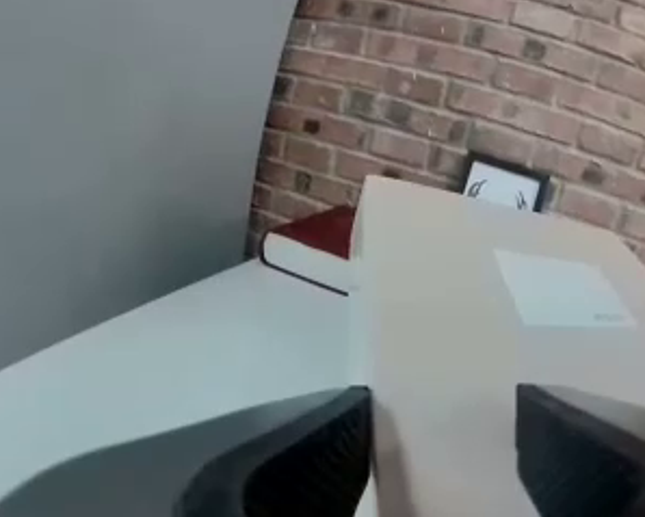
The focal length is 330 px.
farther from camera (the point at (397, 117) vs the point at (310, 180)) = The point at (310, 180).
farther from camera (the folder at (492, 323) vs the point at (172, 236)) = The point at (172, 236).
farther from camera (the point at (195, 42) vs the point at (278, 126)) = The point at (278, 126).
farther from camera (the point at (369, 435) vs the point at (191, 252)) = The point at (191, 252).
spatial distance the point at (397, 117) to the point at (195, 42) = 351 mm.
